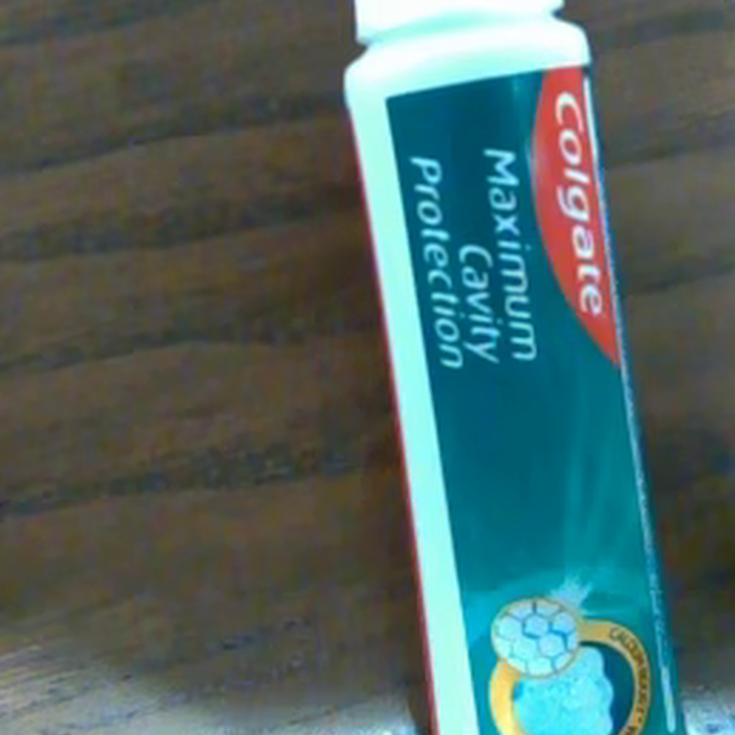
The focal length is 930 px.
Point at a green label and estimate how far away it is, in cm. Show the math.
Location: (583, 733)
Opposite edges: (441, 458), (635, 429)
Size in the image = √((635 − 441)² + (458 − 429)²) = 196 px
True size ≈ 1.7 cm
Distance from the camera = focal length × true size / size in the image = 930 × 1.7 / 196 = 8.1 cm
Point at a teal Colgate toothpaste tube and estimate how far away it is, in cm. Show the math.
Location: (469, 86)
Opposite edges: (387, 321), (615, 289)
Size in the image = √((615 − 387)² + (321 − 289)²) = 230 px
True size ≈ 1.9 cm
Distance from the camera = focal length × true size / size in the image = 930 × 1.9 / 230 = 7.7 cm
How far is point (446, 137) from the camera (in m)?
0.074
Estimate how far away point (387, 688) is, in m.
0.099
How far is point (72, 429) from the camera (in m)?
0.098
